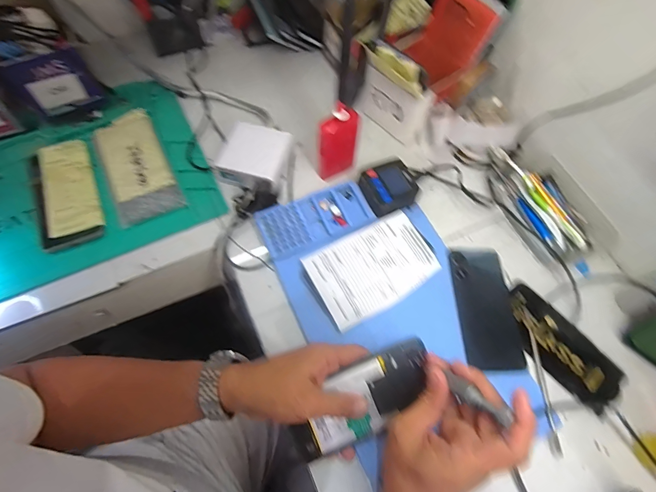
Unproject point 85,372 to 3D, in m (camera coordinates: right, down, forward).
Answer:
(-0.247, 0.129, 0.382)

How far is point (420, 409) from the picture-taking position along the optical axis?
335 mm

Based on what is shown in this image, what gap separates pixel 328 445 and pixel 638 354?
39.5 centimetres

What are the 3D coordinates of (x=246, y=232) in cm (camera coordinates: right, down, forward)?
(-11.0, -1.8, 50.4)

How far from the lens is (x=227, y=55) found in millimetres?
690

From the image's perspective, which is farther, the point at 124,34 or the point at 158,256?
the point at 124,34

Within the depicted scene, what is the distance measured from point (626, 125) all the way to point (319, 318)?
17.56 inches

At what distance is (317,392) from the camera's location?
1.173 ft

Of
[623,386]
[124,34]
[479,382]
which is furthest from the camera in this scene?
[124,34]

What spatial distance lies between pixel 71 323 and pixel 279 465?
0.743m

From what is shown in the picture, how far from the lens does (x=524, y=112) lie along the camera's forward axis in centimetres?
52.5

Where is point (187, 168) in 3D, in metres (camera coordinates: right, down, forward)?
(-0.207, -0.114, 0.552)

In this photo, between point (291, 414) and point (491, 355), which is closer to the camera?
point (291, 414)

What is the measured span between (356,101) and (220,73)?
28.8 cm

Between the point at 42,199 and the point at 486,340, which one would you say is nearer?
the point at 486,340

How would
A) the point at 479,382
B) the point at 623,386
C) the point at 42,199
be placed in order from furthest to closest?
the point at 42,199
the point at 623,386
the point at 479,382

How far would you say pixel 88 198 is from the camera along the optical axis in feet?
1.656

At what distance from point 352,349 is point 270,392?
93 mm

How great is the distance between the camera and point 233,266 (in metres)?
0.492

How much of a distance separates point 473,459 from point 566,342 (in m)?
0.264

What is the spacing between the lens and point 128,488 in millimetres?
346

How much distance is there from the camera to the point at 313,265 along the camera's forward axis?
0.471 meters

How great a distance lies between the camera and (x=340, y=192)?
1.729 feet
